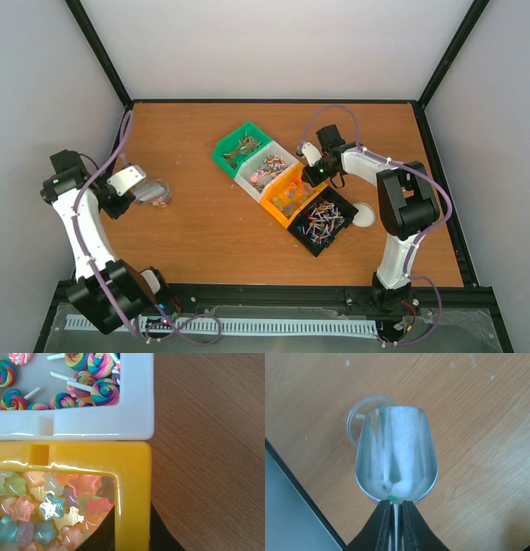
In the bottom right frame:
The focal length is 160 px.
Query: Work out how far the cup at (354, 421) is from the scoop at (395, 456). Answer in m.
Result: 0.19 m
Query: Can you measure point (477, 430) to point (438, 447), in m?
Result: 0.06 m
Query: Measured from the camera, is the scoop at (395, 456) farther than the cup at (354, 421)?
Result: No
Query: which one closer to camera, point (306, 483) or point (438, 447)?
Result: Point (438, 447)
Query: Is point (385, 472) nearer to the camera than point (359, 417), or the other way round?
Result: Point (385, 472)
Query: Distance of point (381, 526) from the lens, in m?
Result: 0.06 m
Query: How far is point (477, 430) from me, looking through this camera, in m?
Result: 0.25 m
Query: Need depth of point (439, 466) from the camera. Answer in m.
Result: 0.26 m
